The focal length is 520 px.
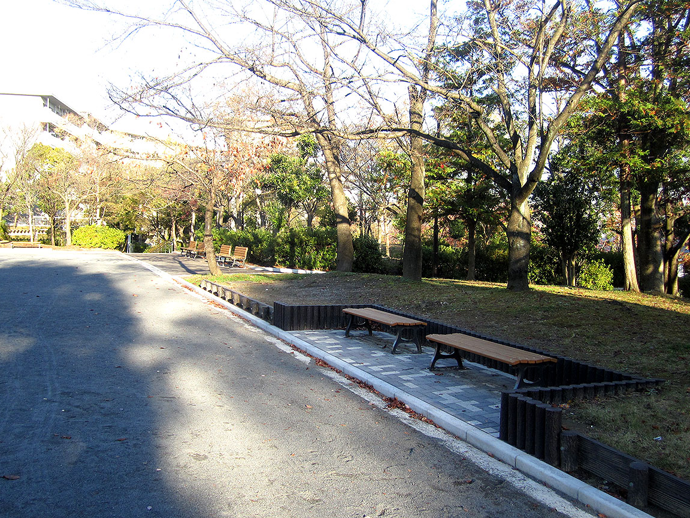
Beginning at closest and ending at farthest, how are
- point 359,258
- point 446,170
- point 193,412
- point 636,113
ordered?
1. point 193,412
2. point 636,113
3. point 446,170
4. point 359,258

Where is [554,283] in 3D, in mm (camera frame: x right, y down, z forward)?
(8542, 1013, 21584)

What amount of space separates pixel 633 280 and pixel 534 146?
696cm

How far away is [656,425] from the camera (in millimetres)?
4584

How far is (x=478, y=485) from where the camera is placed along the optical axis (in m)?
3.88

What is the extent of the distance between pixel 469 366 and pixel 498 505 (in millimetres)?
3755

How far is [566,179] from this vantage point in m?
17.5

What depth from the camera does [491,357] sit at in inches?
227

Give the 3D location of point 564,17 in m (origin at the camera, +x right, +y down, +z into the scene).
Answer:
(4.18, -4.61, 10.09)

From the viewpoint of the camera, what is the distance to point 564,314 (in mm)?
9353

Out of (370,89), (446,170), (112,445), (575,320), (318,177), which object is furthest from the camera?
(318,177)

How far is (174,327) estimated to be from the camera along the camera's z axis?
9.59 m

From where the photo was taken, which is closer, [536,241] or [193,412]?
[193,412]

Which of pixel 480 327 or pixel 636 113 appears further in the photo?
pixel 636 113

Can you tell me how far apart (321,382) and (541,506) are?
3.33 metres

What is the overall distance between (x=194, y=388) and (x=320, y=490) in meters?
2.73

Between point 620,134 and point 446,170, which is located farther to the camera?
point 446,170

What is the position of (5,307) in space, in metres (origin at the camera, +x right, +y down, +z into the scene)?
(-6.86, 0.99, 10.44)

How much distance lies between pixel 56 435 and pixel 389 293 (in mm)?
9727

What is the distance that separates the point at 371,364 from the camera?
721 centimetres

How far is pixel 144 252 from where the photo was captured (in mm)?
36760

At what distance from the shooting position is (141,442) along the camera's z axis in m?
4.33

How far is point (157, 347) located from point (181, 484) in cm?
460
